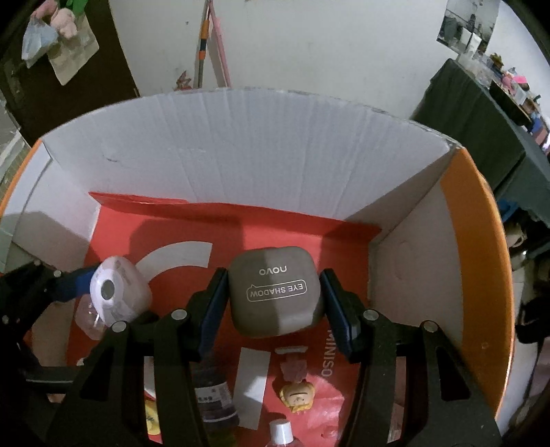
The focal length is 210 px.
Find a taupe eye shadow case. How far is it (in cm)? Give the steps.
Location: (275, 292)
Endpoints: (229, 297), (320, 285)
Span in the image = sqrt((320 - 229)^2 + (297 - 285)^2) = 92 px
Actual span: about 4.6 cm
Distance = focal length * actual span / span in the image = 210 * 4.6 / 92 = 10.5 cm
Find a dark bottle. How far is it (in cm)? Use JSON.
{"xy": [213, 395], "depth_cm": 8.8}
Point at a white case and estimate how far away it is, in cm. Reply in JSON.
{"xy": [117, 292], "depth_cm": 9.9}
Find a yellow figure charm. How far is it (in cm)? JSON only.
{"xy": [297, 395], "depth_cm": 9.3}
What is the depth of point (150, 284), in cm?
14.2
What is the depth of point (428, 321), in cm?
6.4
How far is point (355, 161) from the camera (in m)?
0.091
